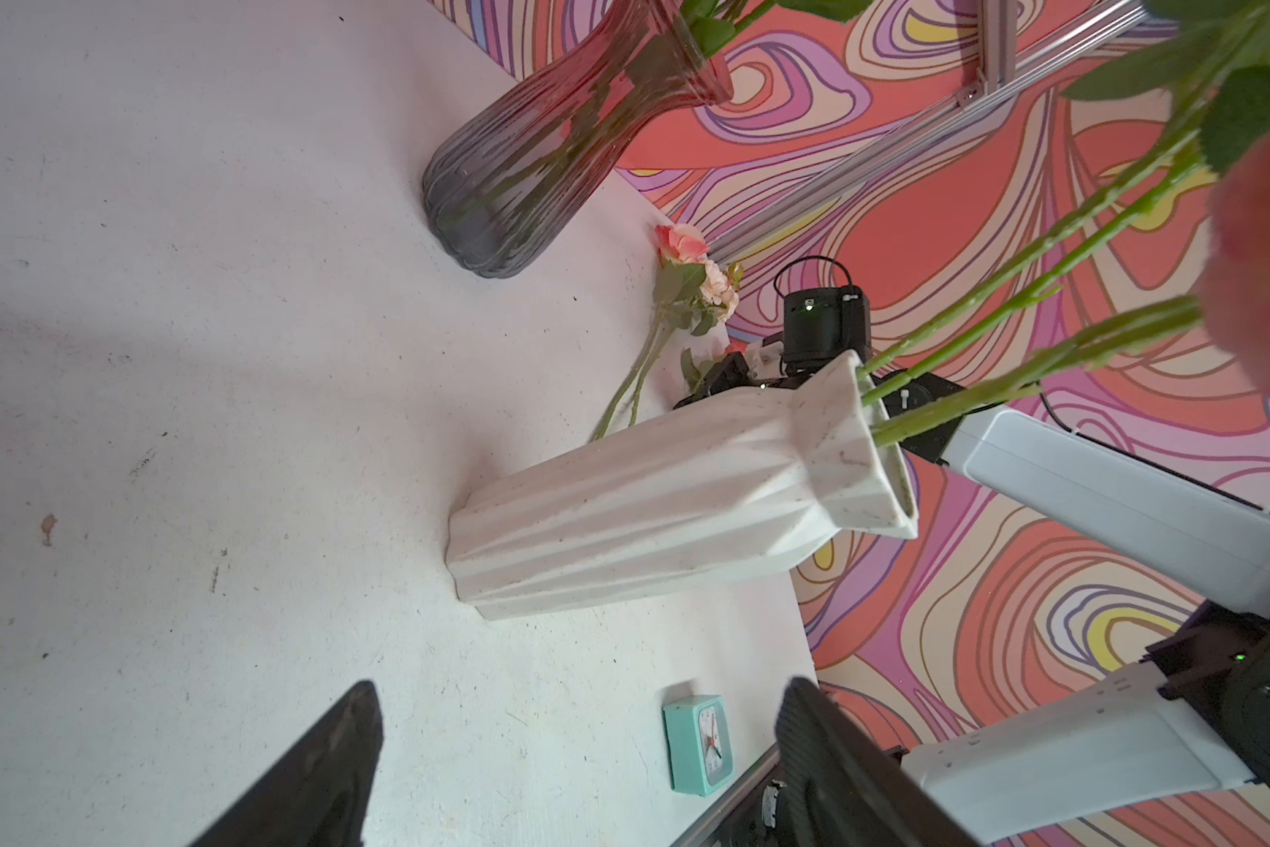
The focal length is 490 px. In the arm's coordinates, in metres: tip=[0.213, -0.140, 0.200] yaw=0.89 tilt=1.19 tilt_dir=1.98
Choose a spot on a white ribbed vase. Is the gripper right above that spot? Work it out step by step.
White ribbed vase: pixel (672, 501)
Going straight down, the gripper lands at: (226, 720)
Offset right in the image ≈ 0.094 m
Offset up in the image ≈ 0.075 m
Image right, in the arm's axes = (cos(yaw), sin(yaw)) = (cos(0.89), sin(0.89)) = (0.629, 0.777)
Image up, in the arm's axes = (-sin(yaw), cos(yaw)) = (-0.777, 0.629)
Move = offset right × image right + offset up × image up = 0.094 × (0.629, 0.777) + 0.075 × (-0.777, 0.629) = (0.001, 0.120) m
Goal = tip + move = (0.213, -0.140) + (0.001, 0.120) = (0.214, -0.020) m
Length of the move = √(0.001² + 0.120²) = 0.120 m
Lined up (within 0.02 m)? 0.120 ≥ 0.02, so no
